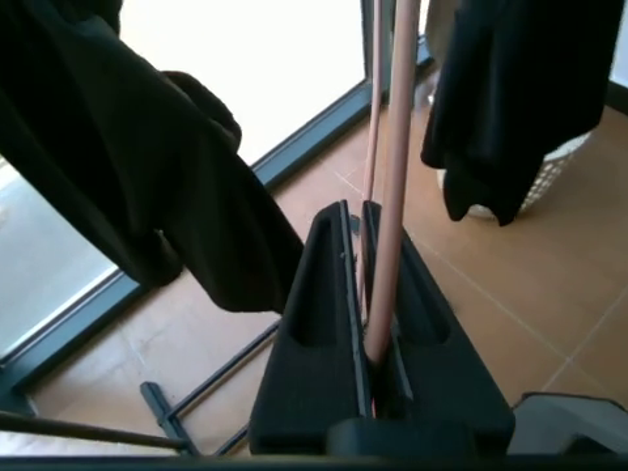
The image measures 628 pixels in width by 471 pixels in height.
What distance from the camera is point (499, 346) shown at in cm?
108.2

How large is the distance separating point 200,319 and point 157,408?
10.59 inches

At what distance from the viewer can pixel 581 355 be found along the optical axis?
1038 millimetres

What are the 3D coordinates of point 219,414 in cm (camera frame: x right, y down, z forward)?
(-25.5, 48.1, 115.3)

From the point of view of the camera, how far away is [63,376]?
1.283 meters

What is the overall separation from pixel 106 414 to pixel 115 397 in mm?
48

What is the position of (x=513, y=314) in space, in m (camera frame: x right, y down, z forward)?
(0.528, 0.209, 1.114)

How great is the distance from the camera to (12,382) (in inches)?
49.57

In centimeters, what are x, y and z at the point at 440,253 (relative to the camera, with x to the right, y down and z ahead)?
(36.8, 5.1, 123.6)

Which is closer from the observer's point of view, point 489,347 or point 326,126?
point 489,347

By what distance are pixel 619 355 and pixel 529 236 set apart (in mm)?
374

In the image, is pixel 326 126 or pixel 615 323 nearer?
pixel 615 323

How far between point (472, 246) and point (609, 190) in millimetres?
449

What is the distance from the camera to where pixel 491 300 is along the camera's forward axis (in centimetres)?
114.3

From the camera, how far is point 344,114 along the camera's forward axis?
1531 mm

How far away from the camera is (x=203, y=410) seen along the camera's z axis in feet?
3.821

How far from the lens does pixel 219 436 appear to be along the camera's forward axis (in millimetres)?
1124

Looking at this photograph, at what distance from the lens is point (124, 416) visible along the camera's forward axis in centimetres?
119.0

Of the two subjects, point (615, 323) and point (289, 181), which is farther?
point (289, 181)

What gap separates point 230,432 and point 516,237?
0.959 metres

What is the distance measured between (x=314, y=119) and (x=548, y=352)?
1045 millimetres
